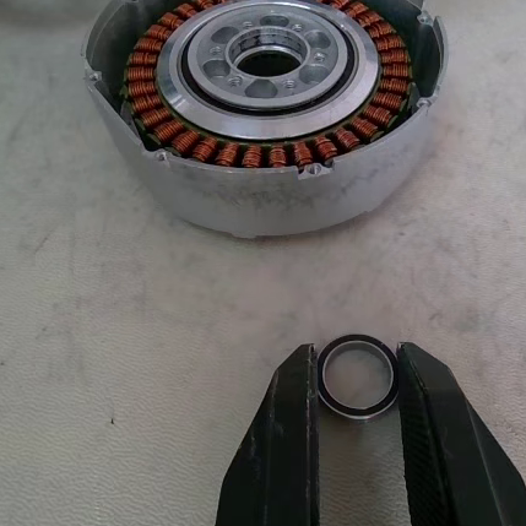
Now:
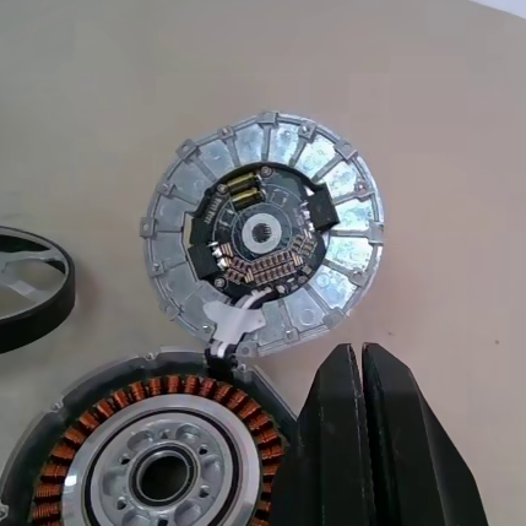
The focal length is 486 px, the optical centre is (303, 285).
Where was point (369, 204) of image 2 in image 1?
out of view
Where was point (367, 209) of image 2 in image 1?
out of view
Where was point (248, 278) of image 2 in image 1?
out of view
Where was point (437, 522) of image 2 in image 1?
on the gripper
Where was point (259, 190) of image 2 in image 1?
out of view
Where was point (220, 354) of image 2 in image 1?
out of view
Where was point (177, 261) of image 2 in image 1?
out of view
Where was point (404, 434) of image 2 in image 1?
on the gripper
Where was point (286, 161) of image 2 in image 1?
out of view
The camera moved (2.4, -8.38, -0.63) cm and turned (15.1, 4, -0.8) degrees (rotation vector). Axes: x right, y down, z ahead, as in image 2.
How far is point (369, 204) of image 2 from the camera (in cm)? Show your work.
Same point in image 1: out of view, so can't triangulate
Estimated depth ≈ 17.1 cm
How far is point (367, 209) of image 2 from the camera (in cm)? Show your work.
Same point in image 1: out of view, so can't triangulate
Estimated depth ≈ 17.1 cm
